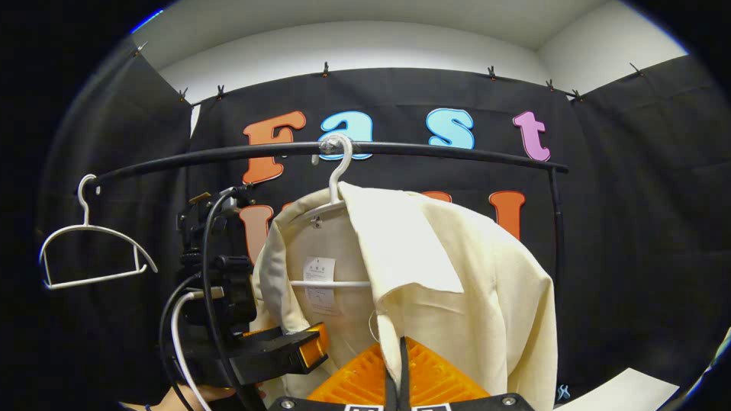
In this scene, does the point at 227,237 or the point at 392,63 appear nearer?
the point at 227,237

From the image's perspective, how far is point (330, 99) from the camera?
969mm

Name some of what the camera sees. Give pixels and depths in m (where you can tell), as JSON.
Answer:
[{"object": "white hanger", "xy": [333, 203]}, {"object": "cream jacket", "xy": [468, 293], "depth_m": 0.162}]

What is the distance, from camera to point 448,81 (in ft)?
3.101

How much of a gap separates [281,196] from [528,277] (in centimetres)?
91.0

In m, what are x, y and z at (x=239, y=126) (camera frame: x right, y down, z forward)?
(-0.571, -0.409, 0.943)

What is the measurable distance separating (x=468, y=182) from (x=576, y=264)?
0.666m

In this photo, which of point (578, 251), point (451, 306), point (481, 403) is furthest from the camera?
point (578, 251)

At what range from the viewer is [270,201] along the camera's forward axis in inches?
36.25

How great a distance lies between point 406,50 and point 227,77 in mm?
1042

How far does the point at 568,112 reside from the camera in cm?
87.9

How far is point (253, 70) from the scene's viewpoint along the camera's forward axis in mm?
1040

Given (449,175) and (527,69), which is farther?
(527,69)

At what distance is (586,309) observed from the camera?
68.9cm

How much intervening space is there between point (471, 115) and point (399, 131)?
0.324m

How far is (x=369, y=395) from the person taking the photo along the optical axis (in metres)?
0.071

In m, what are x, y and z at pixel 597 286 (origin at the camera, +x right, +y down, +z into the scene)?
(1.088, 0.403, 0.699)

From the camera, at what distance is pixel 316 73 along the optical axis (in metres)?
1.005
